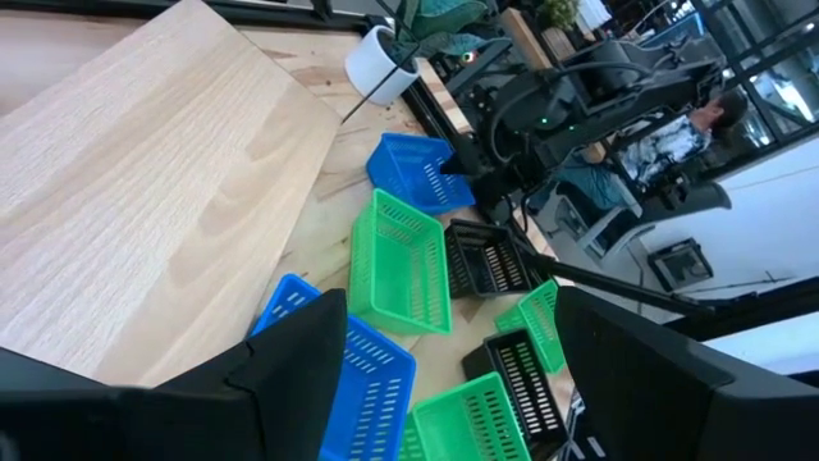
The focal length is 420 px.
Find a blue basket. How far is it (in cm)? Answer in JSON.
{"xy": [407, 149], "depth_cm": 61.0}
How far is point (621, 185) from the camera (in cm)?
204.6
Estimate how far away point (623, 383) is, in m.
0.077
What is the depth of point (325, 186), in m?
0.509
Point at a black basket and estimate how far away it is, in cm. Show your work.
Location: (488, 270)
Edges: (485, 224), (491, 294)
Size in the image = √((491 - 485)² + (294 - 224)²) = 70 px
Physical size ≈ 11.0 cm
Depth = focal length · physical size / size in the image = 420 · 11.0 / 70 = 66.0 cm
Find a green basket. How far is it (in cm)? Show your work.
Location: (399, 281)
Edges: (399, 333), (405, 204)
Size in the image = √((405 - 399)² + (333 - 204)²) = 129 px
Physical size ≈ 15.6 cm
Depth = focal length · physical size / size in the image = 420 · 15.6 / 129 = 50.8 cm
